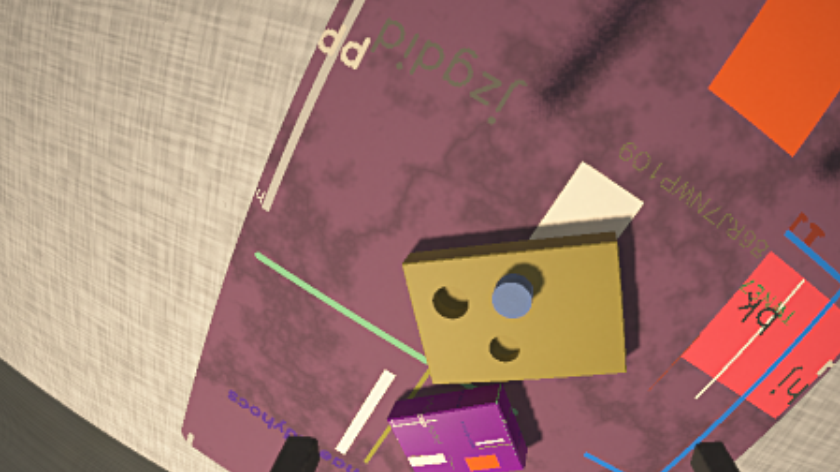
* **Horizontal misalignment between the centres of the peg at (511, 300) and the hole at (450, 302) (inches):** 1 in
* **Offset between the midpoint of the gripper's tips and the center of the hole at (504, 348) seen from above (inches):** 1 in
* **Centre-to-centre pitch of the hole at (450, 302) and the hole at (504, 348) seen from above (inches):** 1 in
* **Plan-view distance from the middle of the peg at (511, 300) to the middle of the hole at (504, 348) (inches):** 1 in
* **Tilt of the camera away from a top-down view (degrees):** 26 degrees
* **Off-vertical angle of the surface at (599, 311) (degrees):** 90 degrees
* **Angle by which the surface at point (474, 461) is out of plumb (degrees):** 90 degrees
